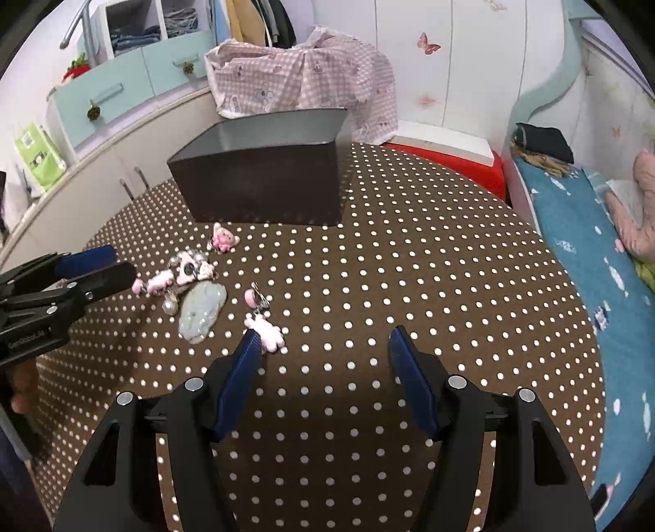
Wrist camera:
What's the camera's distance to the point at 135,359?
5.3 in
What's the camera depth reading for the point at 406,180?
9.0 in
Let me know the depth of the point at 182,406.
2.4 in
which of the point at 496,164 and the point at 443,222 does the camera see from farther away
the point at 496,164
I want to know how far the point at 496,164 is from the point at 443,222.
47.2 in
